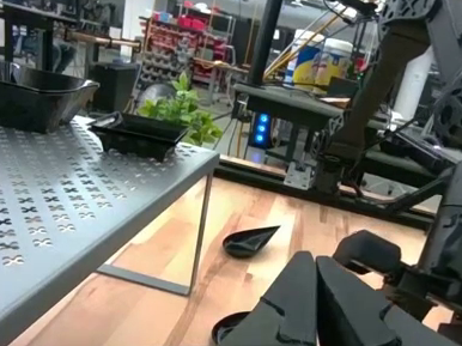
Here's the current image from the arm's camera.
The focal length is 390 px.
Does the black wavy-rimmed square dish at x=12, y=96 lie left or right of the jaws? left
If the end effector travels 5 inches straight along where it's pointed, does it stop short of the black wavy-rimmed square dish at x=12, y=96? yes
